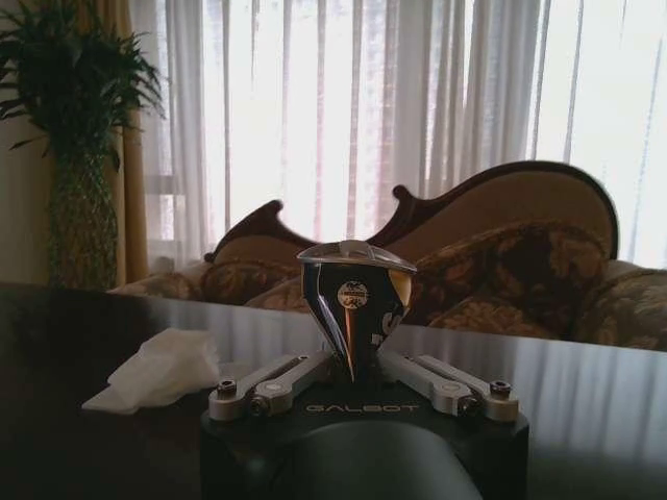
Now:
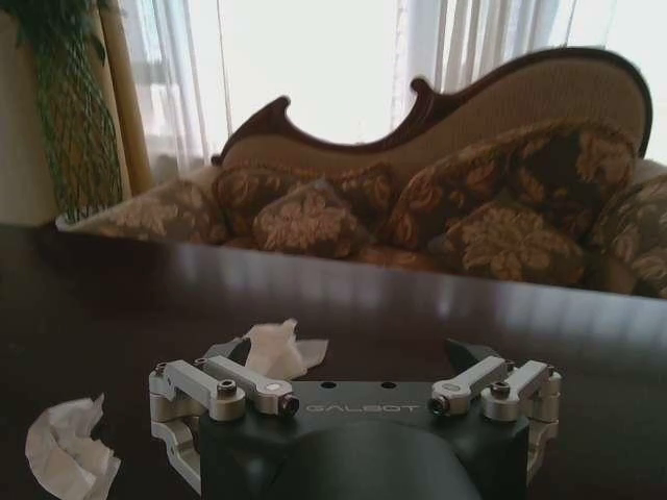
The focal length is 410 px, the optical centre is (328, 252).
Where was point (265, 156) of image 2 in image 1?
[255, 254]
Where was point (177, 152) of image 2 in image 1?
[176, 255]
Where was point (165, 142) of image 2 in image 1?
[166, 245]
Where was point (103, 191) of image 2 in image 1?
[96, 284]
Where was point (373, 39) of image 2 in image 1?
[362, 157]
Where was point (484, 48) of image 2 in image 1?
[461, 166]
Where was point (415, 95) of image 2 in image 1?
[397, 201]
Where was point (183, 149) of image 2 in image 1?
[182, 252]
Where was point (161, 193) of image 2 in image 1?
[148, 283]
